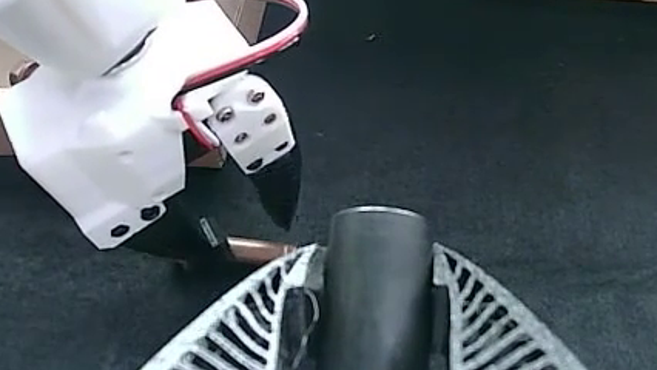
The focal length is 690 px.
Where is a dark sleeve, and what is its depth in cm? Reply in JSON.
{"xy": [373, 313], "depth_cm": 12.1}
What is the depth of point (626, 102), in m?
0.36
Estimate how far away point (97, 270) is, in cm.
27.8
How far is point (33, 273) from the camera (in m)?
0.28
